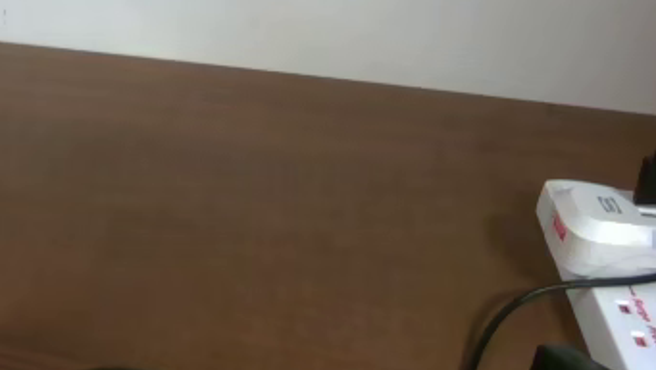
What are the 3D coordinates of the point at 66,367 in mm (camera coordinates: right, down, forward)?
(-127, 89, 294)

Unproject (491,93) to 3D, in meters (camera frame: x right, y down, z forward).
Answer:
(0.155, -0.089, 0.629)

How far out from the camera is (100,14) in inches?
23.34

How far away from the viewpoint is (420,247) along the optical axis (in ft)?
1.36

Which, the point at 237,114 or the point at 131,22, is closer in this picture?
the point at 237,114

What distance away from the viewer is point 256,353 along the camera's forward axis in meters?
0.32

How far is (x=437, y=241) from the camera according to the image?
421 millimetres

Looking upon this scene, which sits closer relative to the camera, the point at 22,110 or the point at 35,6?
the point at 22,110

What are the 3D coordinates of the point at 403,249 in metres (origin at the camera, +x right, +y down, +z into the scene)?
(0.045, 0.040, 0.410)

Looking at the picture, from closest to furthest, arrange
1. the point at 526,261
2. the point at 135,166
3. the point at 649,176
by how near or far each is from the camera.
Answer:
the point at 649,176, the point at 526,261, the point at 135,166

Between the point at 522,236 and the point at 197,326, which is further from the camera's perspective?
the point at 522,236

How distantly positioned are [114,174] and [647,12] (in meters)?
0.48

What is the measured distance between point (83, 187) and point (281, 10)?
27.1 centimetres

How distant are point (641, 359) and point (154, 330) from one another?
234 mm

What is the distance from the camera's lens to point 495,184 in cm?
49.2

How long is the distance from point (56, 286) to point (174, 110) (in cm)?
22.7

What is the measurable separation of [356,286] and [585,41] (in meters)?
0.36

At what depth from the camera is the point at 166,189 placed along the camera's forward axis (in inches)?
16.91

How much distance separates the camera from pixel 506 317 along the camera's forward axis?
37.1 cm

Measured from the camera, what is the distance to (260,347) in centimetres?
32.4

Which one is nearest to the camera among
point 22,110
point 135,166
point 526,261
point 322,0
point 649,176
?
point 649,176

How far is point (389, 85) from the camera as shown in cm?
62.3

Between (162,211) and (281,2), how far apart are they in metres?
0.27
